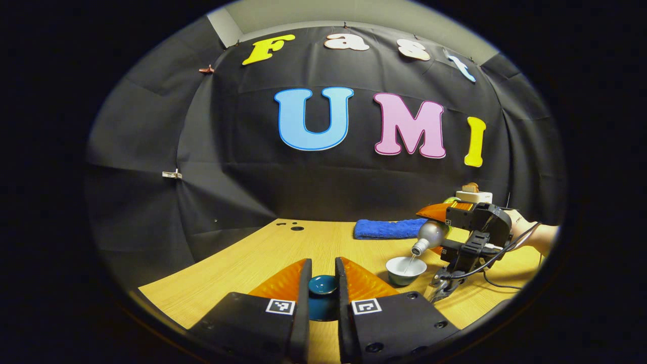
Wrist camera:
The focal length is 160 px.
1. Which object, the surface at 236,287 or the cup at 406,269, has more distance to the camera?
the cup at 406,269
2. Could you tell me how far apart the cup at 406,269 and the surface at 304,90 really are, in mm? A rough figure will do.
788 mm
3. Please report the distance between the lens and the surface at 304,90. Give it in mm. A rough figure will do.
594 mm
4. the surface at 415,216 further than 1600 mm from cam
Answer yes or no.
no
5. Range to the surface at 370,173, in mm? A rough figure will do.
657 mm
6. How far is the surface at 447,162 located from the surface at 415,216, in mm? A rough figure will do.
345 mm
